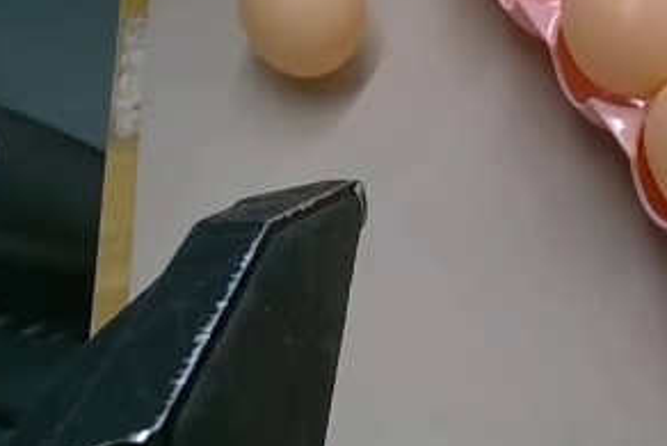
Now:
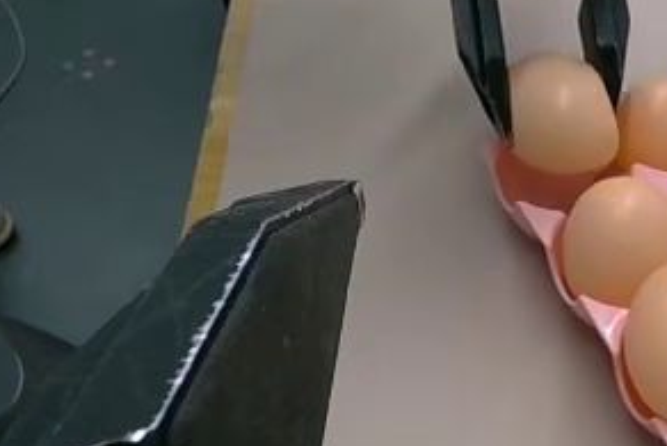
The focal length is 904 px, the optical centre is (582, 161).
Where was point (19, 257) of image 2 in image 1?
out of view
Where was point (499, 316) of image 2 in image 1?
[443, 35]
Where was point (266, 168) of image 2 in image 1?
out of view
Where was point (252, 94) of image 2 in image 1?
out of view
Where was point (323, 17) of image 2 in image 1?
out of view
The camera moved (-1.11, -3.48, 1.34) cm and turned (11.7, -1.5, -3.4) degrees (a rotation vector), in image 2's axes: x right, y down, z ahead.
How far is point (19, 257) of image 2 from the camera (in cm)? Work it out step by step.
In image 1: out of view, so can't triangulate
Depth by eye ≈ 116.8 cm
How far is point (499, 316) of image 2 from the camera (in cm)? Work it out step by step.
In image 1: (443, 35)
Lens distortion: small
With the camera's turn undone = (443, 35) rotated by (-11.7, 1.5, 3.4) degrees = (470, 213)
Disparity in y = 213 − 316 = -103 px
Pixels from centre = 213 − 161 = 52 px
Depth = (focal length × move down − pixels from centre × move ahead) ÷ disparity = (904 × (-3.48) − 52 × 1.34) ÷ (-103) = (-3145.92 − 69.68) ÷ (-103) = -3215.6 ÷ (-103) = 31.2 cm
